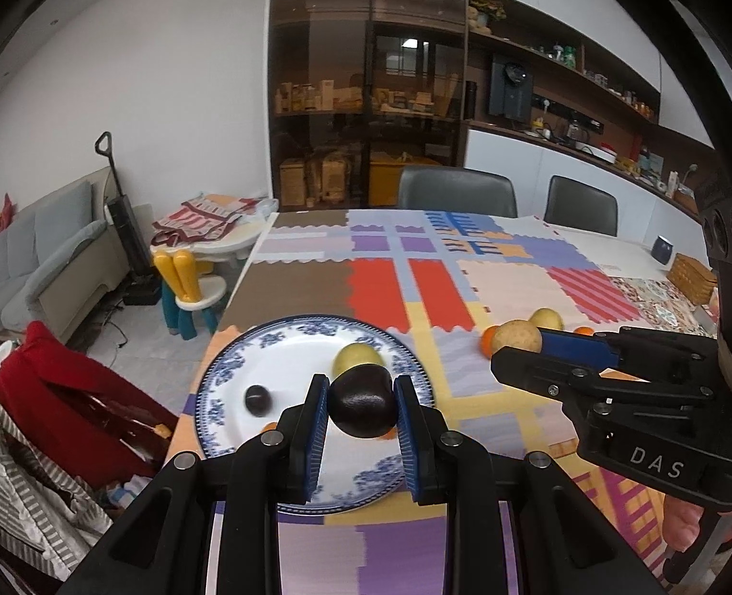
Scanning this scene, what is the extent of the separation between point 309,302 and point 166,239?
1083mm

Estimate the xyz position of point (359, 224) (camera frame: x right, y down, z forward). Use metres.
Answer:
(-0.014, -0.155, 0.611)

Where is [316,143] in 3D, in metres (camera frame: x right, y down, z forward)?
(-0.234, -0.745, 1.266)

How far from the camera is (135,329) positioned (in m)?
1.318

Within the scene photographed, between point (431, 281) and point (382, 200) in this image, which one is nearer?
point (431, 281)

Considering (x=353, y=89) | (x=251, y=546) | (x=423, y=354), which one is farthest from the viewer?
(x=353, y=89)

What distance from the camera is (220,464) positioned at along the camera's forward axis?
0.067m

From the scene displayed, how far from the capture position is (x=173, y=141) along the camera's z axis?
4.036 feet

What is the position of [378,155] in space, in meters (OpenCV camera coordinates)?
(0.063, -0.680, 1.301)

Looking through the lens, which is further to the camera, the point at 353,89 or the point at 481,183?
the point at 353,89

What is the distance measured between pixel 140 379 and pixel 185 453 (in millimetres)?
1457

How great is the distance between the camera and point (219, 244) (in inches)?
42.80

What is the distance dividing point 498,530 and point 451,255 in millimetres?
505

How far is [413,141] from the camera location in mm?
1309

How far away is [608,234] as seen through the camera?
851 mm

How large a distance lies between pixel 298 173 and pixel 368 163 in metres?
0.331

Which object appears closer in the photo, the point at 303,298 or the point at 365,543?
the point at 365,543

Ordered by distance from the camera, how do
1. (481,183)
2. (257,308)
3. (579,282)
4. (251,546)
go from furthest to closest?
1. (481,183)
2. (579,282)
3. (257,308)
4. (251,546)

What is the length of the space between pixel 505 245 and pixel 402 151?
93.4cm

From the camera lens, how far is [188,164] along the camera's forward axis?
1332 millimetres

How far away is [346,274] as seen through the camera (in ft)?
1.449

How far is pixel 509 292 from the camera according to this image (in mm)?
423

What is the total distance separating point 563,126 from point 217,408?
6.890 feet
